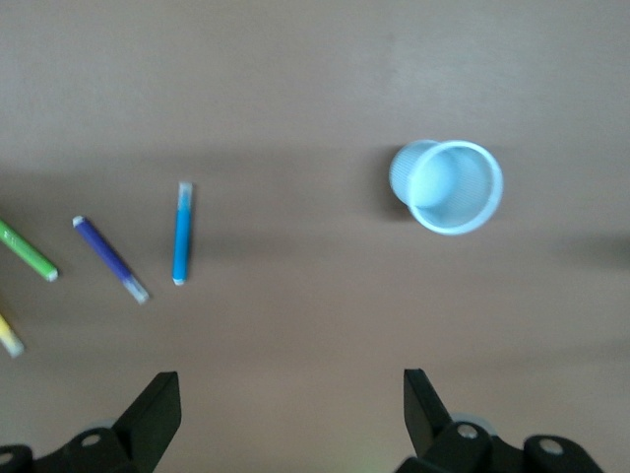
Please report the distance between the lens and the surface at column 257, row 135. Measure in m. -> Close to 0.445m.
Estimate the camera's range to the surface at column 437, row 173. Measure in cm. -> The depth is 44.5cm.
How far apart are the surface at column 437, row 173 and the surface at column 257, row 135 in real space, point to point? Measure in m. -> Roughly 0.215m in a straight line.
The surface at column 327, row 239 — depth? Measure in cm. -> Around 48.2cm.
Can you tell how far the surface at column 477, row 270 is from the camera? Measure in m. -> Somewhere near 0.491m.
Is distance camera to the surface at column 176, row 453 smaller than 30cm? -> no
